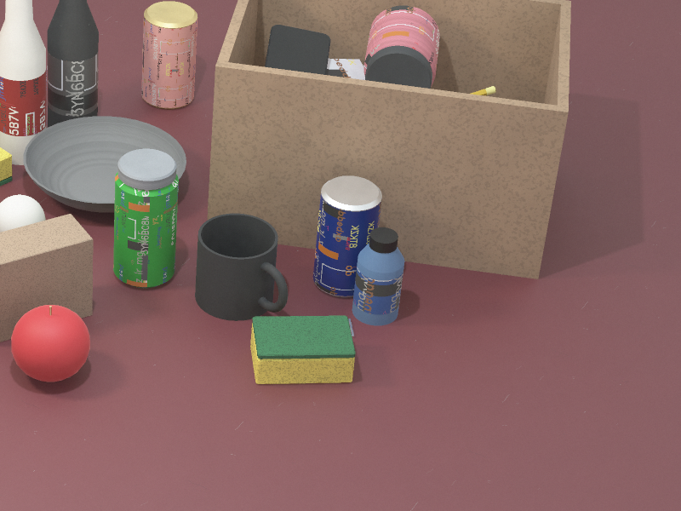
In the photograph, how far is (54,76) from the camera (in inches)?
87.40

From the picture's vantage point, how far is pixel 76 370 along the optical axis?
6.183 feet

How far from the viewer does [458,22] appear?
7.301 feet

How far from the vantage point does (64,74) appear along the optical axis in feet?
7.254

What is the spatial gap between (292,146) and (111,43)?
0.514m

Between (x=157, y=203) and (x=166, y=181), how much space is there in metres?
0.026

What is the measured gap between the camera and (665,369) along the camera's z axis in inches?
78.95

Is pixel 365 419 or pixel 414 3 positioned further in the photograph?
pixel 414 3

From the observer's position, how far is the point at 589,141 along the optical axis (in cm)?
237.5

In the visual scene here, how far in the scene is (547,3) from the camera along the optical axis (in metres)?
2.198

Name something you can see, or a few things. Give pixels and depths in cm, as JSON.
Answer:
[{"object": "bottle", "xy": [379, 278], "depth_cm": 198.8}, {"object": "sponge", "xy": [302, 349], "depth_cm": 191.5}]

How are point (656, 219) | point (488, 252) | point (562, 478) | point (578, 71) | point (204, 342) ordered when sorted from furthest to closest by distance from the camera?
point (578, 71), point (656, 219), point (488, 252), point (204, 342), point (562, 478)

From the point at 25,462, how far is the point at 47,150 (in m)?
0.519

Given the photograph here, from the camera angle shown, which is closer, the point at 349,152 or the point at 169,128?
the point at 349,152

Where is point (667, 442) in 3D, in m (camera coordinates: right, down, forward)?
(0.333, 0.190, 1.907)

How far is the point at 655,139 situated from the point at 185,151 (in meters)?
0.602

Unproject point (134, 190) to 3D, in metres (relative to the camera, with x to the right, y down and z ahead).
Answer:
(-0.217, -0.068, 1.969)

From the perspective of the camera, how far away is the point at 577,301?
2093 mm
